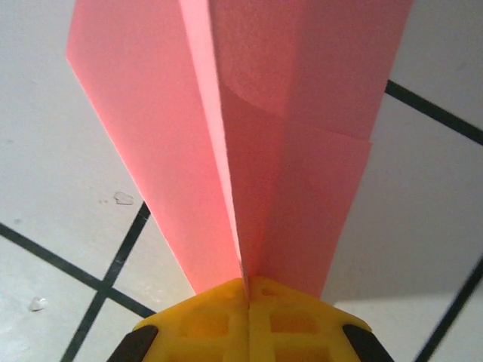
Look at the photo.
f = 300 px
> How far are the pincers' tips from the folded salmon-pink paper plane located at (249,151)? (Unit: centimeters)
roughly 4.4cm
